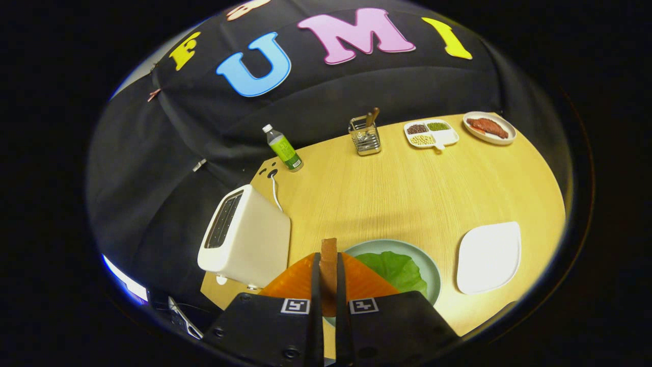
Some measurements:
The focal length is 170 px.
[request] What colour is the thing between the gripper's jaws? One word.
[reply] Brown
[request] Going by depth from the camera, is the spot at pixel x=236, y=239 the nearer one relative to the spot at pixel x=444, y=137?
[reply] yes
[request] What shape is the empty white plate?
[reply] It is square with rounded corners.
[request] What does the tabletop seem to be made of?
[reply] Light wood
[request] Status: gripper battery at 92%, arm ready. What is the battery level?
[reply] The gripper battery is at 92%.
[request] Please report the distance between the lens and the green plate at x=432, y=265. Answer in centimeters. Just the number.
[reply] 19.9
